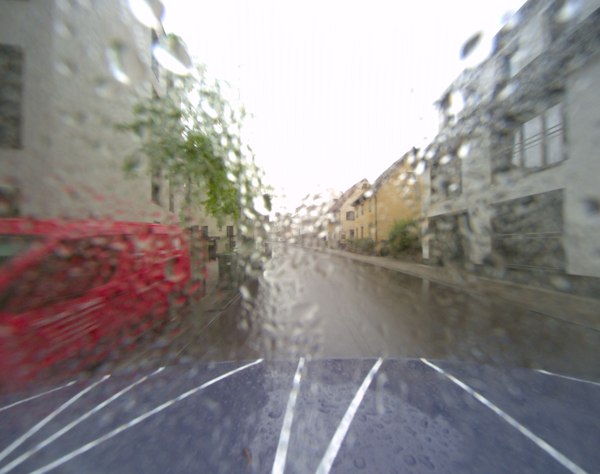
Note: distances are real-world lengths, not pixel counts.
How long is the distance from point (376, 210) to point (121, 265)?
2097 centimetres

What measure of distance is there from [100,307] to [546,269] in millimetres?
9899

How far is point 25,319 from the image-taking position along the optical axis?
1.89 m

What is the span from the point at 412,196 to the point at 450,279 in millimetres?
14531

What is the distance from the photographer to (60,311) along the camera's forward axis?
6.57 feet

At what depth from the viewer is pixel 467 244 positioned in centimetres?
1016

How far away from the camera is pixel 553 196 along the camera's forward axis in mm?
6158

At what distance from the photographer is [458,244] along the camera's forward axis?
10702mm

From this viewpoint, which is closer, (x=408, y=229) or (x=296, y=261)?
(x=408, y=229)

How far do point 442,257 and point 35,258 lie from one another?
13.7 m

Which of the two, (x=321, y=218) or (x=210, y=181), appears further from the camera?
(x=321, y=218)

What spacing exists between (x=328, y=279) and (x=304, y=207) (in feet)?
161

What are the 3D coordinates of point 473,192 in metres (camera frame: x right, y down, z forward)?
(6.80, -1.72, 9.04)

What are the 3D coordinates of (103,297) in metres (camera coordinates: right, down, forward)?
(-2.19, 0.67, 2.64)

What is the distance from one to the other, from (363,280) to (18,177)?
10089 millimetres

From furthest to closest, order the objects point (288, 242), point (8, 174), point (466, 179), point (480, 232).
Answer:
point (288, 242), point (466, 179), point (480, 232), point (8, 174)

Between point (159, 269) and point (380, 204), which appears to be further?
point (380, 204)

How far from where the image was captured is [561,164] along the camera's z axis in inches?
252

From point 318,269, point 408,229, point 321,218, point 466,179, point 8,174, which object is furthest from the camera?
point 321,218

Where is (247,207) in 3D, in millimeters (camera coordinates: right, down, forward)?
(-2380, -1367, 10842)

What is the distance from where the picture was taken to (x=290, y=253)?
26315mm

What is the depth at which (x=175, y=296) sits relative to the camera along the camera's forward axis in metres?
3.93

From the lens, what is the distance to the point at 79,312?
2189mm
